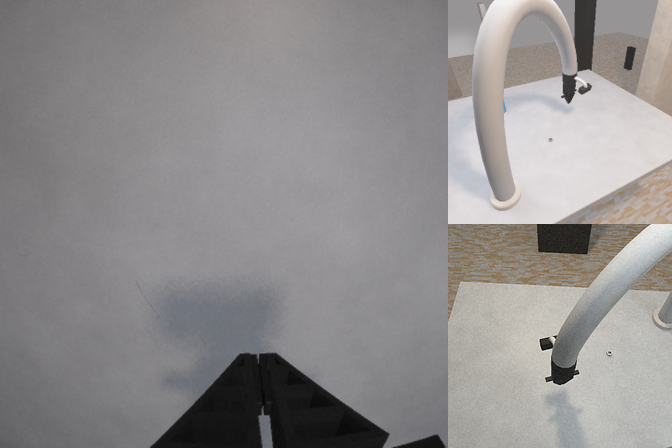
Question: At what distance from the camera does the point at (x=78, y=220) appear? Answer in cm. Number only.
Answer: 15.5

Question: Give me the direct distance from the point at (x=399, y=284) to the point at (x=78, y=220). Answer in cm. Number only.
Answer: 18.7

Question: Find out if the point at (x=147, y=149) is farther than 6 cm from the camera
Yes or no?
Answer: yes

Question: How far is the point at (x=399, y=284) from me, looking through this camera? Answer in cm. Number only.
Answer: 15.8

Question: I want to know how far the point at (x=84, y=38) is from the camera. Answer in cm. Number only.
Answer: 12.6

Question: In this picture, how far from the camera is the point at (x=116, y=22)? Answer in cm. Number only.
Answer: 12.3

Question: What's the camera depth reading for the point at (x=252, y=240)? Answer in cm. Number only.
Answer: 15.4

